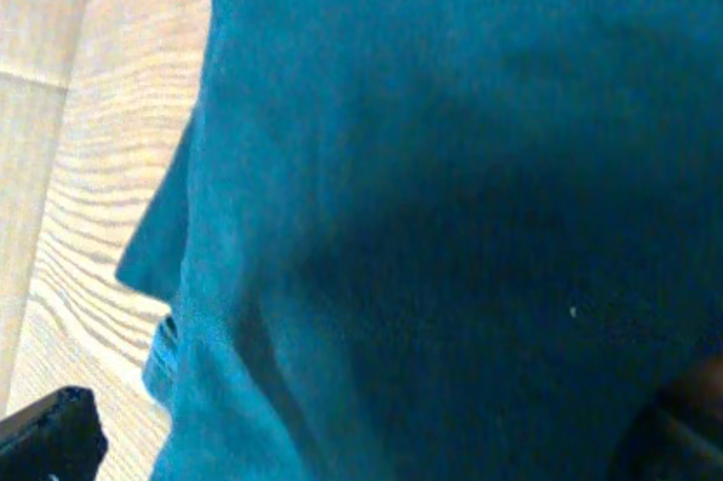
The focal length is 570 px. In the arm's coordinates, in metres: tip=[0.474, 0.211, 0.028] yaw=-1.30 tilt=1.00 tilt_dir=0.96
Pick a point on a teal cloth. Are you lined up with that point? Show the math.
Teal cloth: at (442, 242)
Spot straight below the gripper: (369, 411)
Error right in the image ≈ 0.014 m
Error up in the image ≈ 0.029 m
Image right, in the arm's axes = (cos(yaw), sin(yaw)) = (cos(-1.30), sin(-1.30)) = (0.267, -0.964)
Image up, in the arm's axes = (-sin(yaw), cos(yaw)) = (0.964, 0.267)
Move = error right × image right + error up × image up = 0.014 × (0.267, -0.964) + 0.029 × (0.964, 0.267) = (0.032, -0.006) m
Target = tip + move = (0.474, 0.211) + (0.032, -0.006) = (0.506, 0.205) m
Length of the move = √(0.032² + (-0.006)²) = 0.033 m
Lined up (within 0.02 m)? 0.033 ≥ 0.02, so no
